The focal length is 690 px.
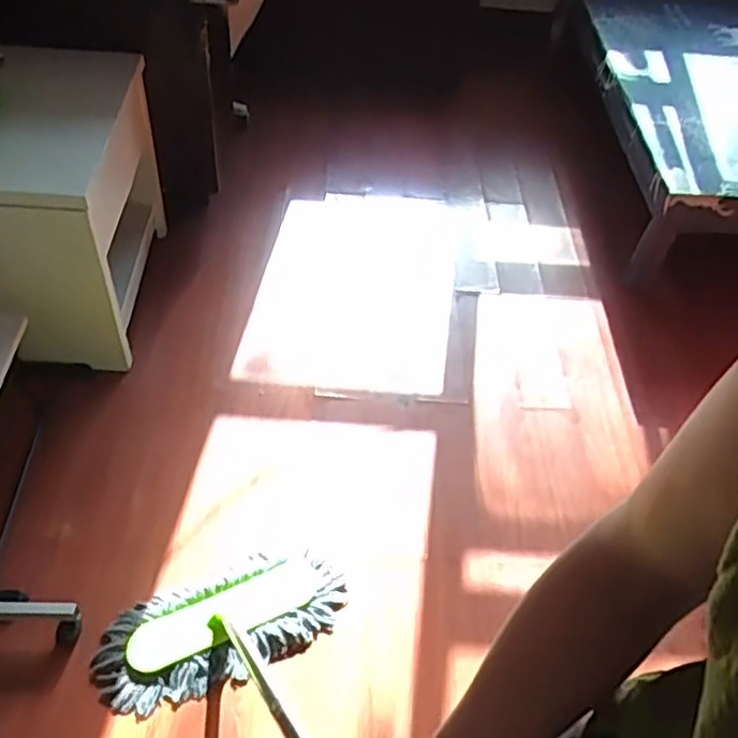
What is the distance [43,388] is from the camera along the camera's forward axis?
5.065 feet

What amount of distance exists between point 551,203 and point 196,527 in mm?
1681

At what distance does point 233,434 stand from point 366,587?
0.449 m

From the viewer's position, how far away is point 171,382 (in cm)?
161.3

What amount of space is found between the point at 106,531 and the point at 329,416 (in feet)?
1.815

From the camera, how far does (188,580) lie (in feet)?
4.421

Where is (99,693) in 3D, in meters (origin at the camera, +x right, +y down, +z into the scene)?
(-0.480, 0.576, 1.225)

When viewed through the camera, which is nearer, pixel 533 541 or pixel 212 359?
pixel 533 541

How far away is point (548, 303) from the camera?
6.434 ft

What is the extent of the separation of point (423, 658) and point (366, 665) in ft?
0.352

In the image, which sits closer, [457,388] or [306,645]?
[306,645]

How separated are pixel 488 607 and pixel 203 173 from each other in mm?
1302

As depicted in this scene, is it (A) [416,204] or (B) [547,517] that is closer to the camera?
(B) [547,517]

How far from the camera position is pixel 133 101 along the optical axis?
59.10 inches

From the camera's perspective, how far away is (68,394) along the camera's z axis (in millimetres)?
1551

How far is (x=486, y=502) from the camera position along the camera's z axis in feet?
5.030

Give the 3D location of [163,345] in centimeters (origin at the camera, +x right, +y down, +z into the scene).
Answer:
(-50.7, -5.7, 168.0)

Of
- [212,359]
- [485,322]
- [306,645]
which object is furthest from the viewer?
[485,322]

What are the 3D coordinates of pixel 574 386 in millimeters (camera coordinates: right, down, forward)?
(517, 43, 1780)

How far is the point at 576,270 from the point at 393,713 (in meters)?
1.287

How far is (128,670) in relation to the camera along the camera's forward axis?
1239 millimetres

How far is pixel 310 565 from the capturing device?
1.406 metres

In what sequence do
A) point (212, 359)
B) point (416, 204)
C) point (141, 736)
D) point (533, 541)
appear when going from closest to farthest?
point (141, 736) → point (533, 541) → point (212, 359) → point (416, 204)
